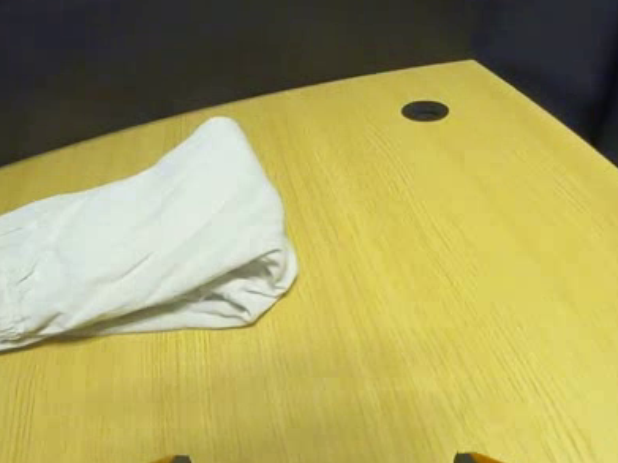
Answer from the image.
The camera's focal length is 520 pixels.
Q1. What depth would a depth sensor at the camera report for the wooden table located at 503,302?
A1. 34.8cm.

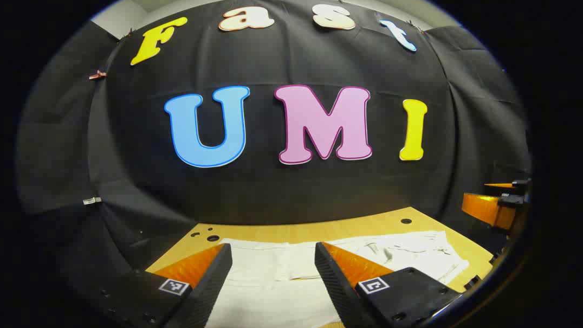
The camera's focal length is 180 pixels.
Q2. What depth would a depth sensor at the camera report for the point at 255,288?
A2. 34.5cm.

